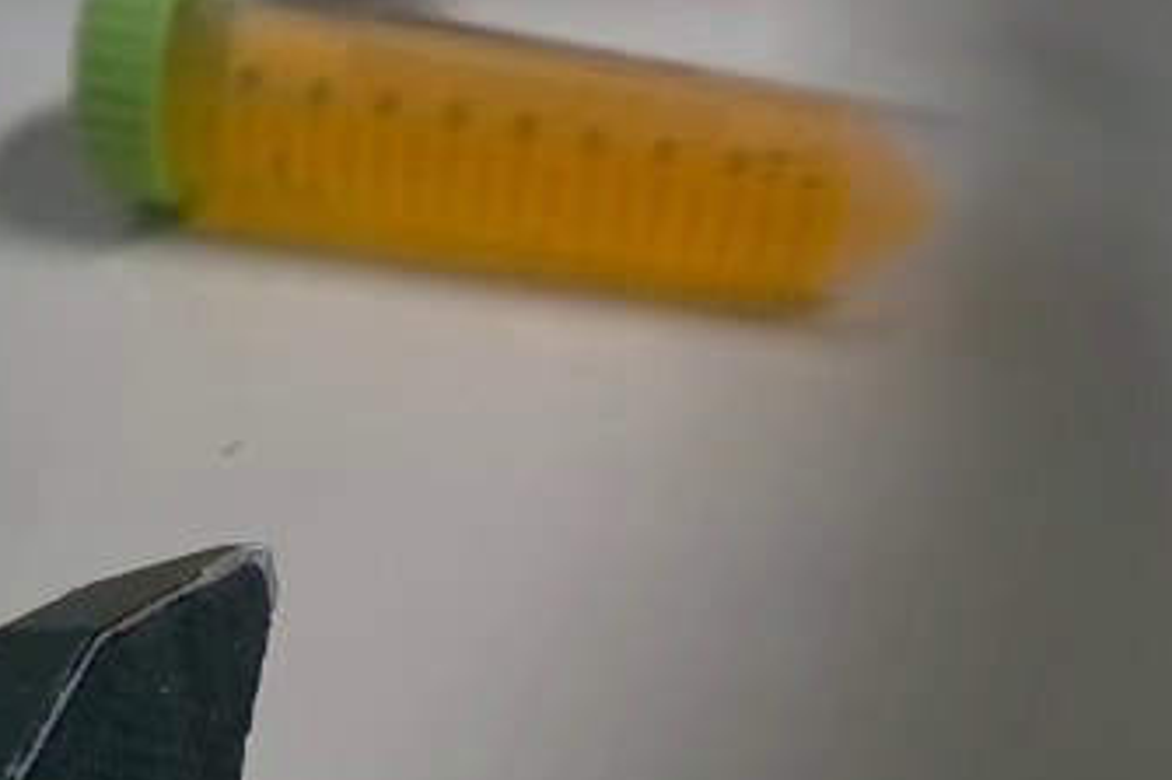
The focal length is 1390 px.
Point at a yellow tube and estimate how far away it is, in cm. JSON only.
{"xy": [390, 138], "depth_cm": 18.0}
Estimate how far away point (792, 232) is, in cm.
18.5
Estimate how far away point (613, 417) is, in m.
0.181
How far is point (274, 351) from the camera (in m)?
0.182
